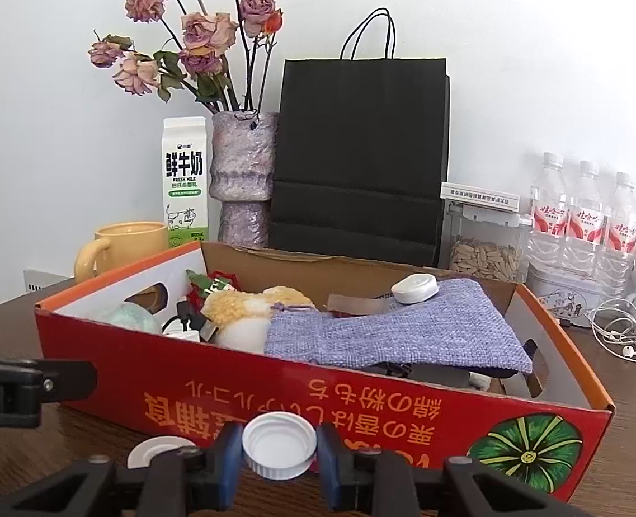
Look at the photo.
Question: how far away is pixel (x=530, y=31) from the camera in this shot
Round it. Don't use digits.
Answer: fifty-four centimetres

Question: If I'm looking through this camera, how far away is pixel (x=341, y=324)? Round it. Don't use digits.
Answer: twenty-two centimetres

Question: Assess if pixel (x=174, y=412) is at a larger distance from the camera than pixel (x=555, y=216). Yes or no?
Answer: no

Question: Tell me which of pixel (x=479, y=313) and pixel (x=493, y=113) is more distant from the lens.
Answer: pixel (x=493, y=113)

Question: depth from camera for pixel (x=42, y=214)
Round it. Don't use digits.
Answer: one hundred four centimetres

